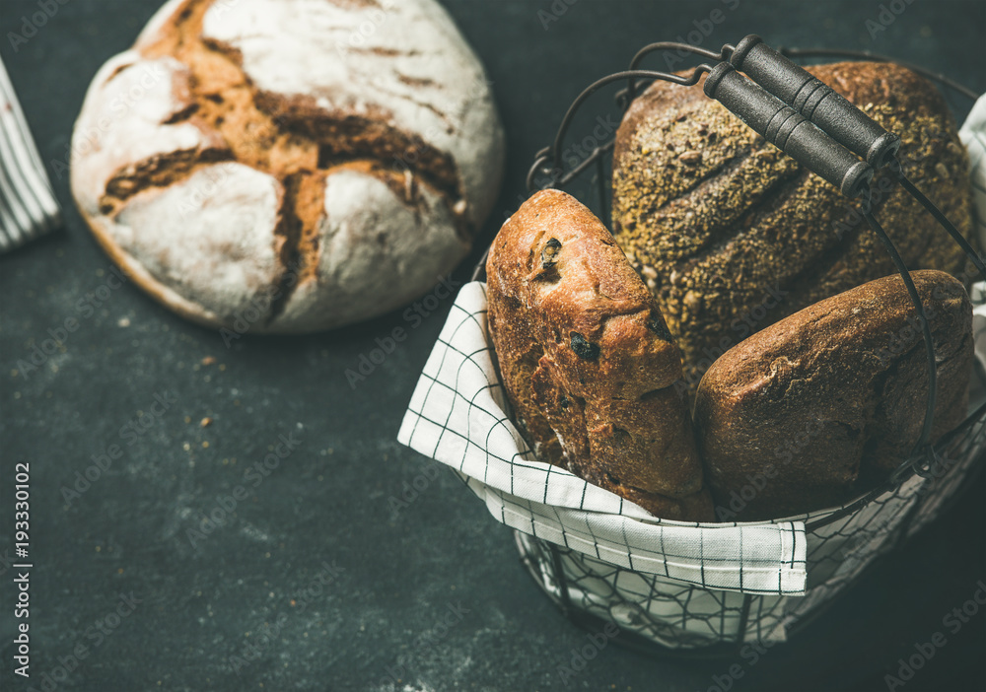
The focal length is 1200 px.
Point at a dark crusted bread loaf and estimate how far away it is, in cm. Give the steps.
Position in the image: (773, 207)
Opposite edges: (616, 240), (965, 166)
Size in pixels = √((965 − 616)² + (240 − 166)²) = 357 px
Physical size ≈ 16.5 cm
Depth = focal length × physical size / size in pixels = 1200 × 16.5 / 357 = 55.5 cm
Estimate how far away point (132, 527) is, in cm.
70.3
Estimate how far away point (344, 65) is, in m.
0.71
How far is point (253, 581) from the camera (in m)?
0.68
